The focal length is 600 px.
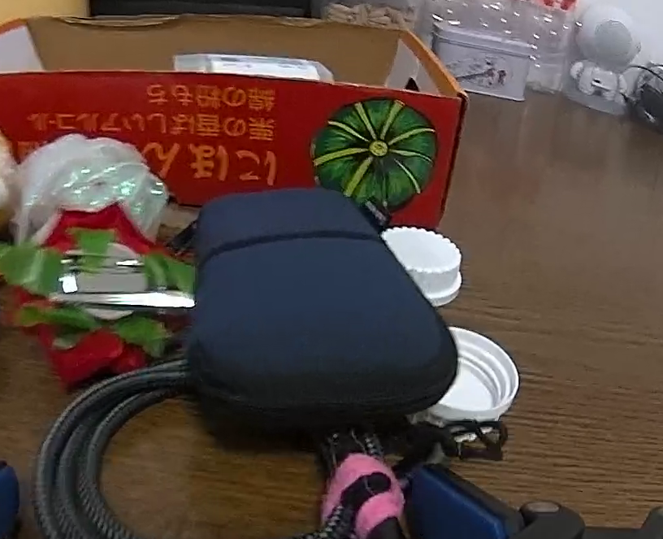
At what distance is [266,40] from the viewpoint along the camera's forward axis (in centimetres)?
46.3

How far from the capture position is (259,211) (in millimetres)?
217

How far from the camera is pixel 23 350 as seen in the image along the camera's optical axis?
191mm

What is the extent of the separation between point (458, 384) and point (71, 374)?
0.396 ft

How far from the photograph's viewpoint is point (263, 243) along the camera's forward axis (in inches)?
7.63

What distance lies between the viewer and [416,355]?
0.148m

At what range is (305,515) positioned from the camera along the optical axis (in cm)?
15.2

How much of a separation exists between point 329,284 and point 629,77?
68.5 cm

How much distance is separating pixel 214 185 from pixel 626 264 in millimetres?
228

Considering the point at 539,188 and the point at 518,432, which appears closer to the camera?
the point at 518,432

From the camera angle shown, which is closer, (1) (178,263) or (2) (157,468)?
(2) (157,468)

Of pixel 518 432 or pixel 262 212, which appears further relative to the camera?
pixel 262 212

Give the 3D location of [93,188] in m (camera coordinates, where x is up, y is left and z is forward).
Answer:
(0.031, 0.085, 0.206)

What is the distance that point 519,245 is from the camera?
1.023ft

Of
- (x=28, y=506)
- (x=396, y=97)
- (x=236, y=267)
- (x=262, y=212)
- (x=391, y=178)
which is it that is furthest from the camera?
(x=391, y=178)

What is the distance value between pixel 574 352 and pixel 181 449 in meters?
0.161

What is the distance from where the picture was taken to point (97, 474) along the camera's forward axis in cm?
14.0

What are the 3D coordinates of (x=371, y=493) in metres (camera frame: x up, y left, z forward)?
(-0.048, -0.010, 0.126)

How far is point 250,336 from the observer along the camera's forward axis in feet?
0.491

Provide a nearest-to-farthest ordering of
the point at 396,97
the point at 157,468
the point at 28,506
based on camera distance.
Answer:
the point at 28,506 < the point at 157,468 < the point at 396,97

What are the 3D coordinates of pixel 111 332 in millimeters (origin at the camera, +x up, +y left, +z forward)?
(-19, 68, 178)

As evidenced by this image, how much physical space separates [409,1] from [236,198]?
45.4 cm

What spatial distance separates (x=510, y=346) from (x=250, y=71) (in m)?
0.182
